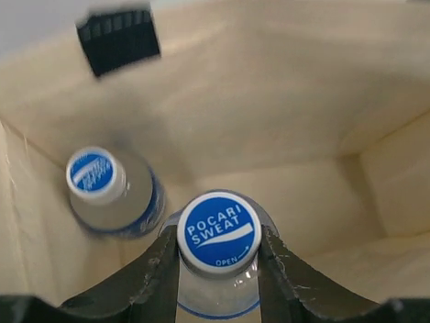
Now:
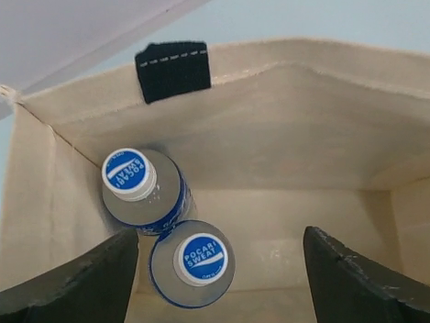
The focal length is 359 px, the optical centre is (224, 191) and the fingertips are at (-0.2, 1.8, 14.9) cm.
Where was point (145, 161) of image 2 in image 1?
[111, 160]
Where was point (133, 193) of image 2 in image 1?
[102, 197]
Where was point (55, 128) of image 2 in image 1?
[1, 115]
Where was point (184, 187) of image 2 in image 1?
[156, 183]
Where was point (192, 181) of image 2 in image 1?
[164, 174]
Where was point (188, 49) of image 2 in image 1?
[131, 18]
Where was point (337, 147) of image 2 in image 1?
[303, 113]
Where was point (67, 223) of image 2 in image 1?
[34, 229]
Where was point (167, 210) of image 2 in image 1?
[141, 210]
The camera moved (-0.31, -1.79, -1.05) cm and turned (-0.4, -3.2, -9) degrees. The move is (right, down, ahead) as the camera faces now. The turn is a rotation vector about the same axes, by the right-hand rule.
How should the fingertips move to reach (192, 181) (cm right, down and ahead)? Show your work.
In image 1: (164, 174)
Lens distortion: small
Corrected for the turn = (164, 174) rotated by (0.4, 3.2, 9) degrees = (188, 164)
Shift in y = 164 - 181 = -17 px
Pixels from centre = 164 - 191 = -27 px
Depth = (focal length · move down - pixels from centre · move ahead) / shift = (359 · (-1.79) - (-27) · (-1.05)) / (-17) = (-642.61 - 28.35) / (-17) = -670.96 / (-17) = 39.5 cm
Right of the camera = (x - centre x) · depth / focal length = (192 - 224) · 39.5 / 359 = -3.5 cm
Down from the camera = (y - centre y) · depth / focal length = (181 - 191) · 39.5 / 359 = -1.1 cm
Offset = (right, down, depth) - fingertips = (-3.5, -1.1, 39.5) - (-0.2, 1.8, 14.9) = (-3.3, -2.9, 24.6) cm
Between the fingers? no
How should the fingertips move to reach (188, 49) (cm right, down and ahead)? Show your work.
In image 1: (131, 18)
Lens distortion: small
Corrected for the turn = (131, 18) rotated by (0.4, 3.2, 9) degrees = (180, 6)
Shift in y = 6 - 49 = -43 px
Pixels from centre = 6 - 191 = -185 px
Depth = (focal length · move down - pixels from centre · move ahead) / shift = (359 · (-1.79) - (-185) · (-1.05)) / (-43) = (-642.61 - 194.25) / (-43) = -836.86 / (-43) = 19.5 cm
Right of the camera = (x - centre x) · depth / focal length = (188 - 224) · 19.5 / 359 = -2.0 cm
Down from the camera = (y - centre y) · depth / focal length = (49 - 191) · 19.5 / 359 = -7.7 cm
Offset = (right, down, depth) - fingertips = (-2.0, -7.7, 19.5) - (-0.2, 1.8, 14.9) = (-1.8, -9.5, 4.6) cm
Between the fingers? no
